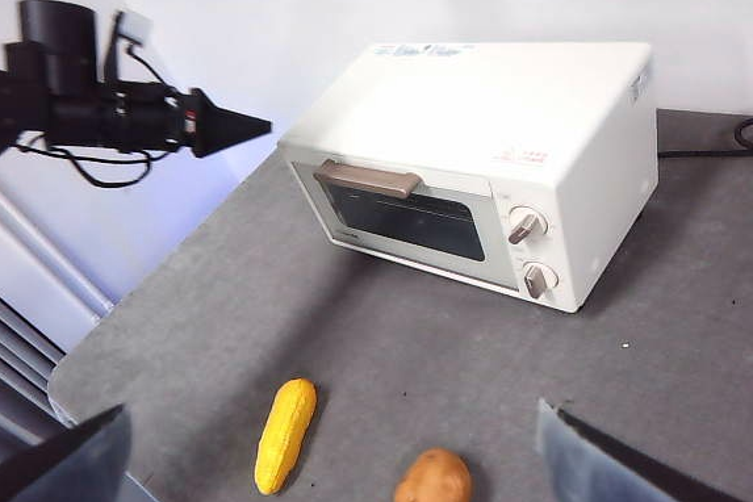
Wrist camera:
Operator: Ranking the objects by how close they appear to the image's bottom edge, closest first, does the corn cob rank above the potato?
Robot: No.
Operator: Is it wrong to say the corn cob isn't to the right of the potato?
Robot: No.
Operator: If the image were displayed upside down on a monitor, which of the corn cob or the potato would a viewer see further up the screen?
Robot: The potato.
